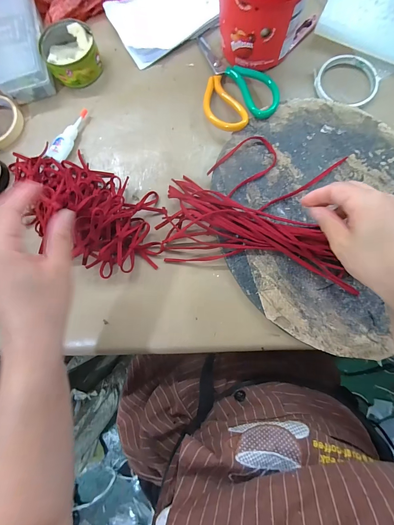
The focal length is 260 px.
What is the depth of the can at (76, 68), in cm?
40.3
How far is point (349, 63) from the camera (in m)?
0.373
